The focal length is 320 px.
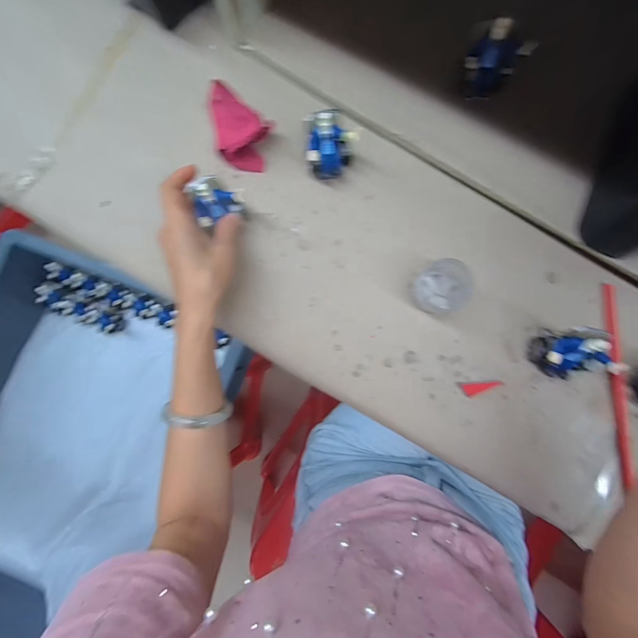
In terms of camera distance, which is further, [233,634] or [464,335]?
[464,335]

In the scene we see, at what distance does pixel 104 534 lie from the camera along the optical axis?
0.564m

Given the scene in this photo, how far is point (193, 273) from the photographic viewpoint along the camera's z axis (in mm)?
289

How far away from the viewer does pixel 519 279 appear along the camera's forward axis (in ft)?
1.138

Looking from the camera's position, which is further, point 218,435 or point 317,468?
point 317,468

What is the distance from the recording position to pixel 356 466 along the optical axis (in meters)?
0.440

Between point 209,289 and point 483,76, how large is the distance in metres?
0.352

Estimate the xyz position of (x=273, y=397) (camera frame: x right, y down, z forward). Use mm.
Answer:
(-153, 265, 1069)

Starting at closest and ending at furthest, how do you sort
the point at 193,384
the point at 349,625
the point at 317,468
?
the point at 349,625, the point at 193,384, the point at 317,468

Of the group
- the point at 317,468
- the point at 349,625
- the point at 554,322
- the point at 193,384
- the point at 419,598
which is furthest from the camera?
the point at 317,468

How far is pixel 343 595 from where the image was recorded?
21.6 centimetres

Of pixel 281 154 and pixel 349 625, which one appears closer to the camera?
pixel 349 625

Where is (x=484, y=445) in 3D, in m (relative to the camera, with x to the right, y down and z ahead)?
(0.174, 0.133, 0.334)

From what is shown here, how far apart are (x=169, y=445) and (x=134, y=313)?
0.360 metres

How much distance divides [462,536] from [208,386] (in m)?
0.293

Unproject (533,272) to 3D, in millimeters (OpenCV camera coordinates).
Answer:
(233, -50, 345)

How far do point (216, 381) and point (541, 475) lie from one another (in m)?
0.348

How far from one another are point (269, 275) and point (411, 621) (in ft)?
1.018

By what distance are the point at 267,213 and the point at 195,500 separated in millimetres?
307

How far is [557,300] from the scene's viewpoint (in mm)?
344

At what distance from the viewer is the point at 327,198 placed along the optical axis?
365 mm

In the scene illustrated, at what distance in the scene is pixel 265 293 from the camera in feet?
1.145

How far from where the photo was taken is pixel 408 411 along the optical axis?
340 millimetres
